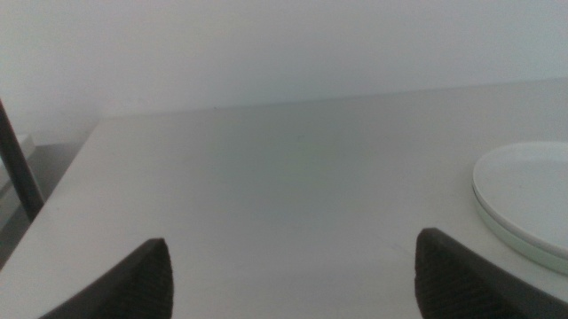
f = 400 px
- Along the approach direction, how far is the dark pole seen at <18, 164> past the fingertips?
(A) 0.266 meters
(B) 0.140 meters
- A
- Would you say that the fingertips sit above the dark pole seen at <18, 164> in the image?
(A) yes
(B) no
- B
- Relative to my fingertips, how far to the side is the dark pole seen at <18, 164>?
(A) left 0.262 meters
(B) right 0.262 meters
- A
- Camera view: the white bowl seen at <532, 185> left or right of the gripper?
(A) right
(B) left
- A
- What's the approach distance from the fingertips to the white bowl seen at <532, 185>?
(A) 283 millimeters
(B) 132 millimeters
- A
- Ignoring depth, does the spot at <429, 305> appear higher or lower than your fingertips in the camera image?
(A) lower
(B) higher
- A
